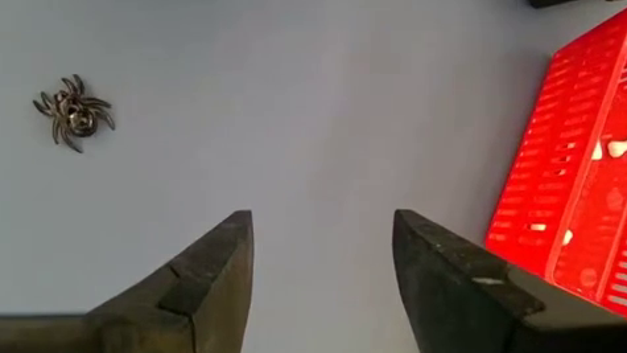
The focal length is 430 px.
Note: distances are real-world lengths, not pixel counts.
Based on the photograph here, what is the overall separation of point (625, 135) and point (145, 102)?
0.280 m

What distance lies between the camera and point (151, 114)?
192 mm

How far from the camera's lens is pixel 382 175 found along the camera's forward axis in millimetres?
226

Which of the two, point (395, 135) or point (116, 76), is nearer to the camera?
point (116, 76)

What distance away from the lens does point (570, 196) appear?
193 millimetres

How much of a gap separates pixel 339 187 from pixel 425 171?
0.163 feet

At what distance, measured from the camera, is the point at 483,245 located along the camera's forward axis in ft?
0.798

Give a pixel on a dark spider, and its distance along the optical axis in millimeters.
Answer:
(73,114), 180 millimeters

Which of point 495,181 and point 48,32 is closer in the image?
point 48,32

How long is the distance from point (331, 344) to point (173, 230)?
0.096 metres

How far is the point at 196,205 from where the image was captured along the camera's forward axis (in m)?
0.198

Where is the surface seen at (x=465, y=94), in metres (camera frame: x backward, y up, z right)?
(-0.243, 0.046, 0.084)

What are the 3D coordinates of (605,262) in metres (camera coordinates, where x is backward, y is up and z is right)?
(-0.267, -0.051, 0.173)

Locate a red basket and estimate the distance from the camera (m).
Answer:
(602, 202), 0.267 m

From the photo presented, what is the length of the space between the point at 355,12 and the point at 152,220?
5.74 inches

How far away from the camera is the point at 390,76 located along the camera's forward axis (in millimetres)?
229

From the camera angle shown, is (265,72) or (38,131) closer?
(38,131)

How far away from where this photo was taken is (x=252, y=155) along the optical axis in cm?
20.6

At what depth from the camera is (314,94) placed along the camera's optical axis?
21.6 centimetres
